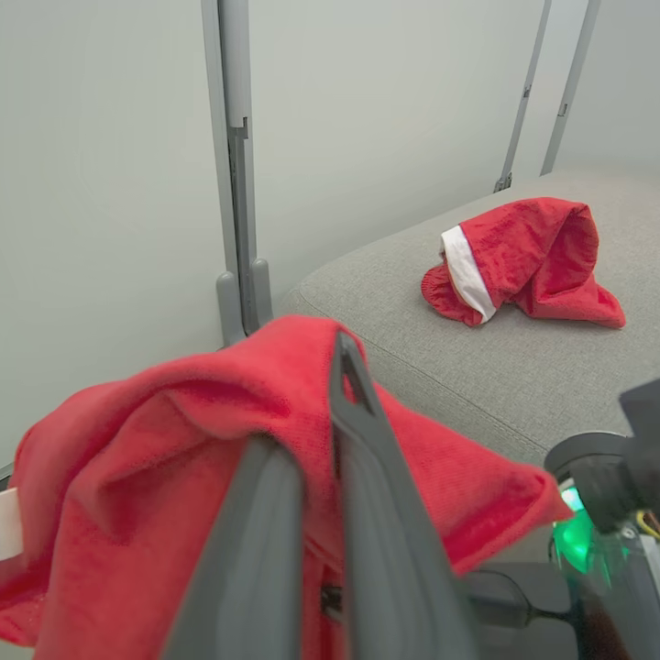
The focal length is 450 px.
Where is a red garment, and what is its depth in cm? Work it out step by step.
Position in the image: (522, 250)
Endpoints: (523, 310), (524, 200)
Apparent span = √((524 - 523)² + (310 - 200)²) = 110 px
Physical span ≈ 11.9 cm
Depth = focal length × physical span / apparent span = 450 × 11.9 / 110 = 48.7 cm
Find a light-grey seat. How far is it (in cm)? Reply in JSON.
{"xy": [518, 379], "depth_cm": 42.7}
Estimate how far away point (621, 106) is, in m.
1.199
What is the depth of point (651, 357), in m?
0.446
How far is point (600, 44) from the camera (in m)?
1.178
